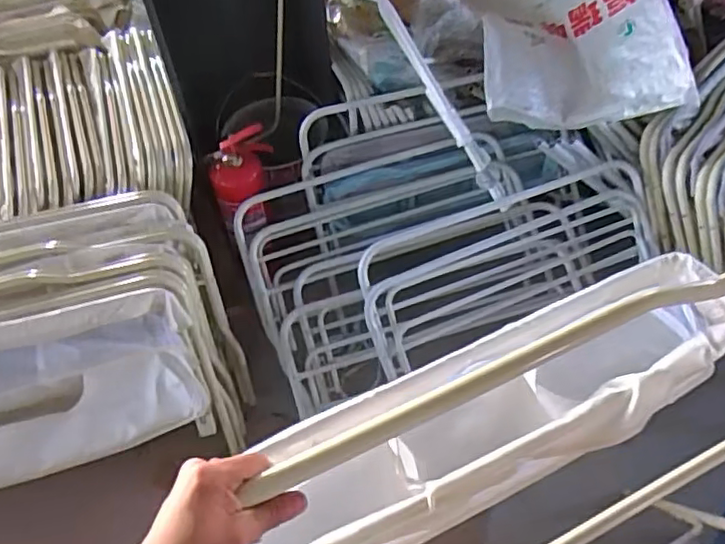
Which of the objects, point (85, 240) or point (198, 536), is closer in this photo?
point (198, 536)

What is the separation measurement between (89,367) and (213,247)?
55.2 centimetres

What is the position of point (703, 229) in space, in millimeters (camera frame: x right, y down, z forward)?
(781, -101, 1442)

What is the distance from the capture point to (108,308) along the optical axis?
1212 millimetres

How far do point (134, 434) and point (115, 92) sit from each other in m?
1.09

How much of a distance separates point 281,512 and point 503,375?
0.20 m

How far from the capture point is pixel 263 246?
1515 millimetres

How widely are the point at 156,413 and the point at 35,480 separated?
25.4cm

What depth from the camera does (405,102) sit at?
154.5 centimetres

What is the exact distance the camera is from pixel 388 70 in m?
1.51

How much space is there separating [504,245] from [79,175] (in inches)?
41.58

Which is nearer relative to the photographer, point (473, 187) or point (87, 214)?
point (87, 214)

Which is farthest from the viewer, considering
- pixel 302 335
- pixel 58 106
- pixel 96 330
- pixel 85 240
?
pixel 58 106

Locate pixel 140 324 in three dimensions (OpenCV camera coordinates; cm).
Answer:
(-44.6, 10.3, 121.7)

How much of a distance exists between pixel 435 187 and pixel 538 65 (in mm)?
380

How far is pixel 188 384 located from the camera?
1.20 m

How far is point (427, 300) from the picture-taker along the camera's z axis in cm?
139.9

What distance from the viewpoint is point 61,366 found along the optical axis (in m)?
1.18

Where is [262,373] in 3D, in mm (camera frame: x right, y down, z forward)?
(-263, 259, 1594)

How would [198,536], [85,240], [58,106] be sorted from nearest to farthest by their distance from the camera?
1. [198,536]
2. [85,240]
3. [58,106]

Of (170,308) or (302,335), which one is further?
(302,335)

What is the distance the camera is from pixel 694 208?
1434 mm

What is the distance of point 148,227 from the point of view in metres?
1.36
